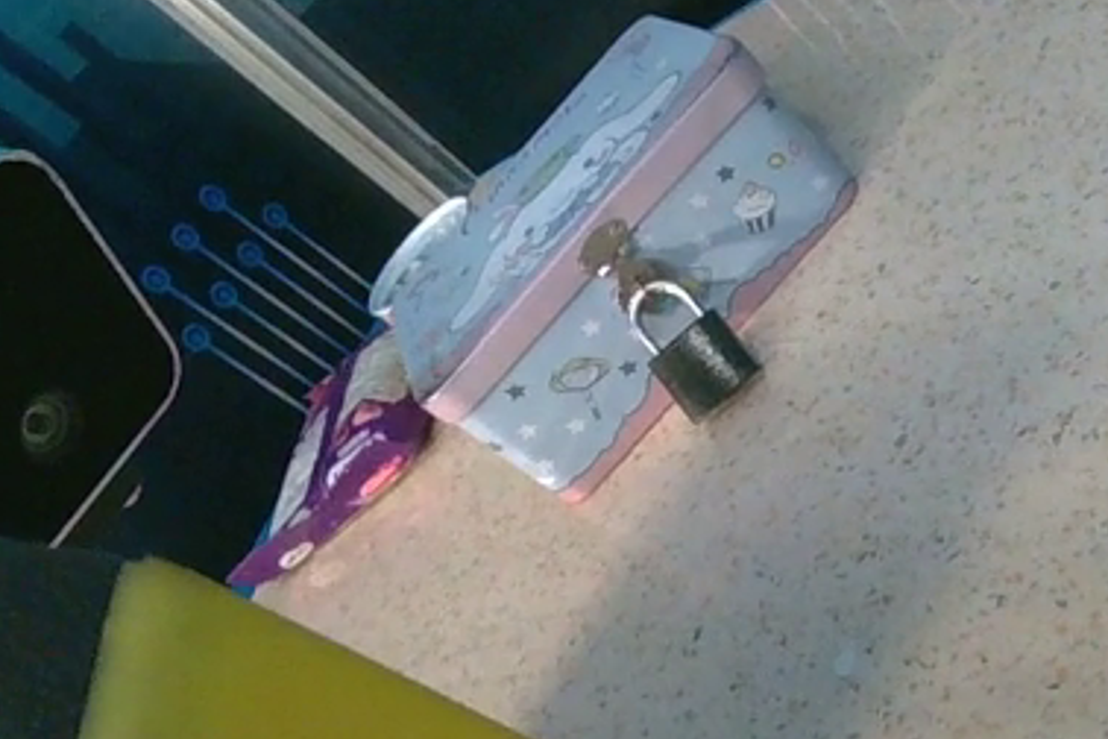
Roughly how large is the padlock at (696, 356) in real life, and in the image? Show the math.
Physical span ~ 5.5 cm
Edges: (639, 286), (732, 400)
Span in pixels = sqrt((732 - 639)**2 + (400 - 286)**2) = 147 px
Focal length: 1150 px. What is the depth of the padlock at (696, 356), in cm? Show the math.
Distance = focal length * physical span / span in pixels = 1150 * 5.5 / 147 = 43.0 cm
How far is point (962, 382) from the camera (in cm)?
33.6
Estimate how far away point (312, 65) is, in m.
0.806
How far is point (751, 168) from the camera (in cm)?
41.9
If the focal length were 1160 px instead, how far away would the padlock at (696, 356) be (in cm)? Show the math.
Distance = focal length * physical span / span in pixels = 1160 * 5.5 / 147 = 43.4 cm
